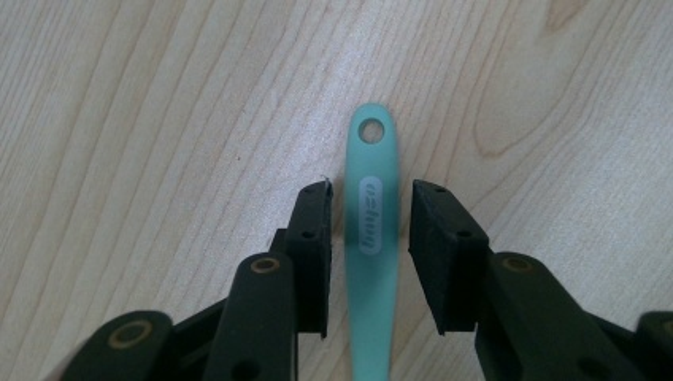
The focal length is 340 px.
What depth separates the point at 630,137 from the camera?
0.100m

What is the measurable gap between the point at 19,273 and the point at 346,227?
0.127m

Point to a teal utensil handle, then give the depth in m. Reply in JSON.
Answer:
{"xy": [372, 230], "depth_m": 0.093}

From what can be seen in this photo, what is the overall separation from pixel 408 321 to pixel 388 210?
0.044 m

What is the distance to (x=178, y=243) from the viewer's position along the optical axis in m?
0.119

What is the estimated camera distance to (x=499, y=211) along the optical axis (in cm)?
10.6

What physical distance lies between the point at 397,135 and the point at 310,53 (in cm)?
3.8

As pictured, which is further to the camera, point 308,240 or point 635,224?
point 635,224

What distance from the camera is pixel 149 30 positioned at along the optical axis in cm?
11.2

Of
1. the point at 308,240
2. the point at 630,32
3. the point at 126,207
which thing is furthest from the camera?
the point at 126,207

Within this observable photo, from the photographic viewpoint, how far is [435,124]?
106mm

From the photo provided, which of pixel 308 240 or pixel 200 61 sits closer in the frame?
pixel 308 240

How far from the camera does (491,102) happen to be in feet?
0.338

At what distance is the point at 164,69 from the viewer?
0.370 ft

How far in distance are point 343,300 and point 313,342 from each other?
0.028 meters

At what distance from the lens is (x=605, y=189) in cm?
10.2

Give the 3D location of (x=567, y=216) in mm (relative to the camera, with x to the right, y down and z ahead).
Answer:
(71, 8, 104)

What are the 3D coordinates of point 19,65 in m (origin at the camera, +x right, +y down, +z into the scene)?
(-0.109, -0.043, 0.118)
